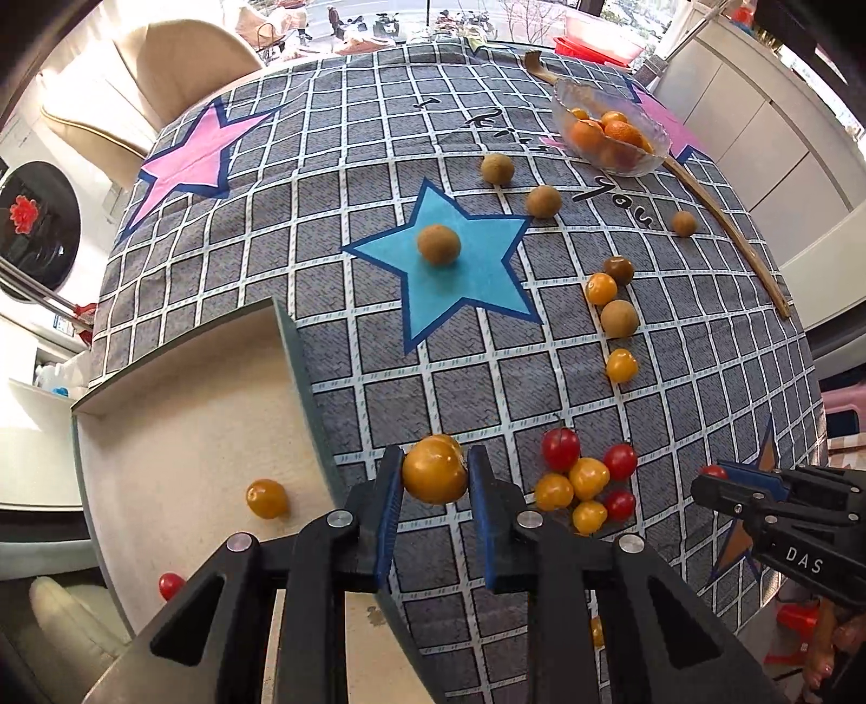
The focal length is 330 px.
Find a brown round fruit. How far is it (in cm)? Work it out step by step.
Location: (437, 243)
Endpoints: (422, 228), (454, 260)
Apparent span = √((454 − 422)² + (260 − 228)²) = 45 px
Actual span ≈ 2.8 cm
Depth = focal length × actual span / apparent span = 330 × 2.8 / 45 = 20.5 cm
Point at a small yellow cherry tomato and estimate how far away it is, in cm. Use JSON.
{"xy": [555, 492], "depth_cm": 16.2}
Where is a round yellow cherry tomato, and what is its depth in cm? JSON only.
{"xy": [588, 475], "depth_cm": 16.4}
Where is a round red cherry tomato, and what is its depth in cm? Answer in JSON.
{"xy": [561, 443], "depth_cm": 16.9}
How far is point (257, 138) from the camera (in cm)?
25.0
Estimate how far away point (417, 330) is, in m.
0.200
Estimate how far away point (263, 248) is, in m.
0.212
